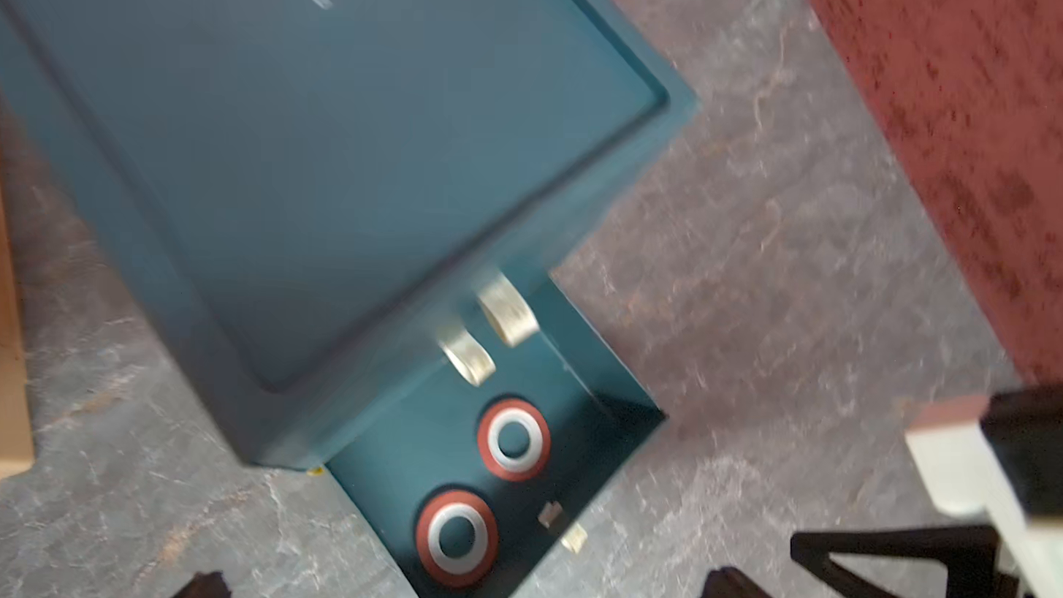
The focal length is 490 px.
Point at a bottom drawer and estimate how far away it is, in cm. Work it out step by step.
Location: (473, 470)
Endpoints: (394, 559), (607, 346)
Span in the image = sqrt((607 - 394)^2 + (559 - 346)^2) = 301 px
True span ≈ 19.3 cm
Depth = focal length * true span / span in the image = 490 * 19.3 / 301 = 31.4 cm
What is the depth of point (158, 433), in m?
0.32
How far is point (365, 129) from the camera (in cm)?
15.3
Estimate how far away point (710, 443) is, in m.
0.39
